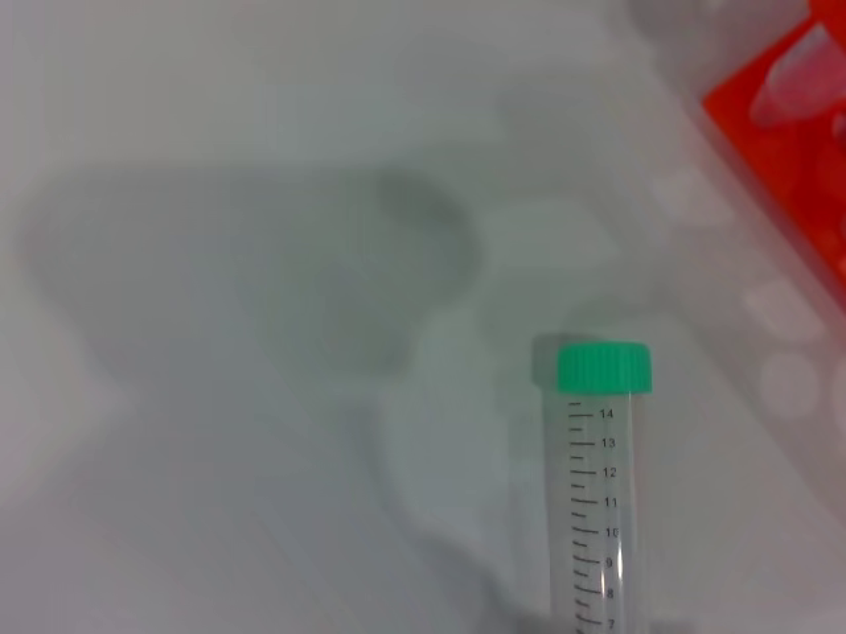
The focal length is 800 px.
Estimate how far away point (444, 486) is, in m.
0.176
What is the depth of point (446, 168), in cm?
18.5
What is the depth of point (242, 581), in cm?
16.8
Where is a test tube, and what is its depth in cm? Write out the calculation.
Pixel: (591, 410)
Edge pixels: (546, 488), (633, 488)
Size in pixels = 633 - 546 = 87 px
True size ~ 1.9 cm
Distance from the camera = focal length * true size / size in pixels = 800 * 1.9 / 87 = 17.5 cm
